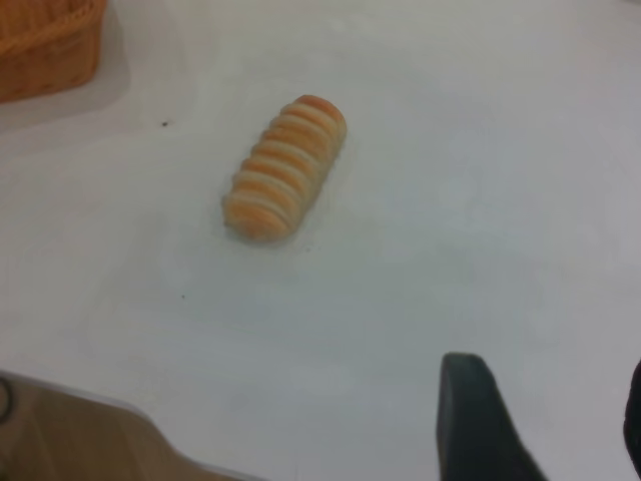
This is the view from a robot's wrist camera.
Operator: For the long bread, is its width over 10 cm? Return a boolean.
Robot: false
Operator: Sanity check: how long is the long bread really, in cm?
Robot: Estimated 14.0 cm.
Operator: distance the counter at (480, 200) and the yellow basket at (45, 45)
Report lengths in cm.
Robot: Roughly 37.8 cm in a straight line.
